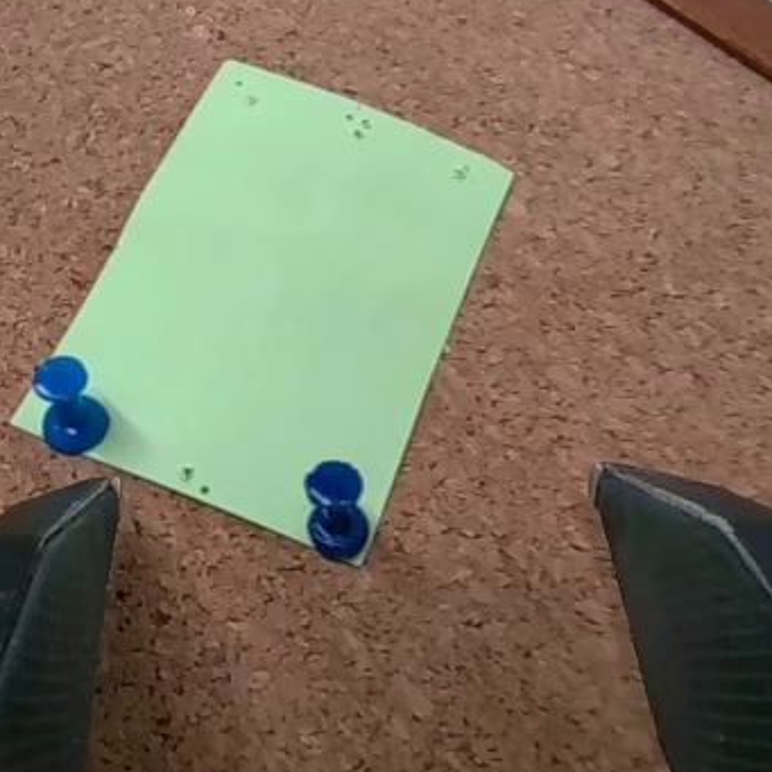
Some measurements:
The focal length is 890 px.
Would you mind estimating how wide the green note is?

5.0cm

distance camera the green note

12.7cm

